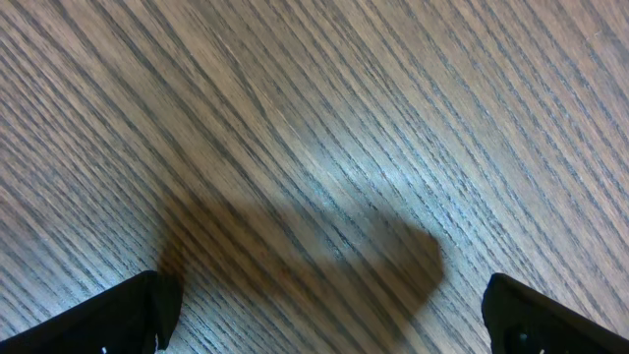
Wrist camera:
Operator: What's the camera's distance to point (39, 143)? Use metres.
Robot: 0.089 m
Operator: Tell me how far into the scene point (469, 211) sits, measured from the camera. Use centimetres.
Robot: 11.0 cm
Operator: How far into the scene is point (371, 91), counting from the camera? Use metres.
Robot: 0.102 m
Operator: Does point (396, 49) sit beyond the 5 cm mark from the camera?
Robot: yes
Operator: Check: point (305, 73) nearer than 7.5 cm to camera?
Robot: no
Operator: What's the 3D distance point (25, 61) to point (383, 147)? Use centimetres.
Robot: 10.5 cm
